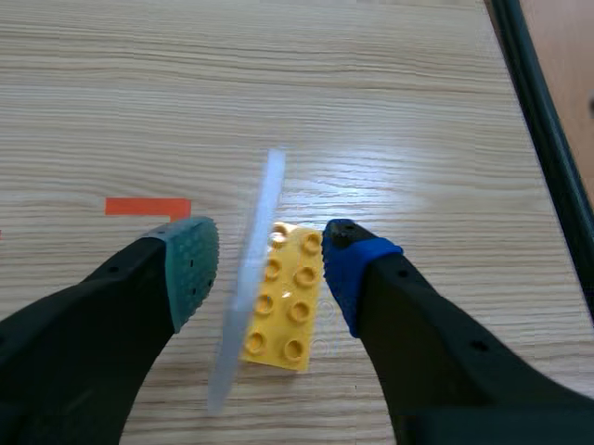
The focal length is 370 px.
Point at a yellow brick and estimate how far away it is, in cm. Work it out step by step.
Position in the image: (281, 328)
Edges: (273, 366), (300, 227)
Apparent span = √((300 − 273)² + (366 − 227)²) = 142 px
Physical span ≈ 6.5 cm
Depth = focal length × physical span / apparent span = 370 × 6.5 / 142 = 16.9 cm
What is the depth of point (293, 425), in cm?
17.4
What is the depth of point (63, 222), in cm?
19.1
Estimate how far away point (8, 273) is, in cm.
17.7
